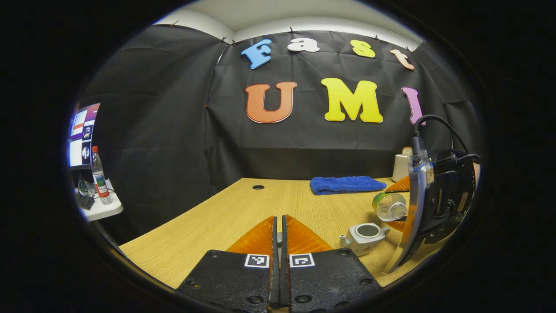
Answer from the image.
Query: farther from camera: the surface at <168, 145> or the surface at <224, 120>?
Result: the surface at <224, 120>
Query: Along the viewing direction, how far away is the surface at <196, 86>? I need it in millimeters. A rough figure will do.
Result: 631 millimetres
Query: By what amount is the surface at <218, 104> deeper than the surface at <349, 153>? I need it in millimeters. A rough figure will do.
Result: 118 millimetres
Query: Need depth of the surface at <182, 188> from the camera. I need it in millimeters. A rough figure will do.
Result: 597 millimetres
Query: At what distance from the camera does the surface at <320, 108> appear? I need it in millimeters. A rough figure will do.
Result: 652 millimetres
Query: Please determine how far apart the surface at <320, 108> and the surface at <349, 153> are. I need it in millimeters. A rough figure will do.
Result: 297 millimetres
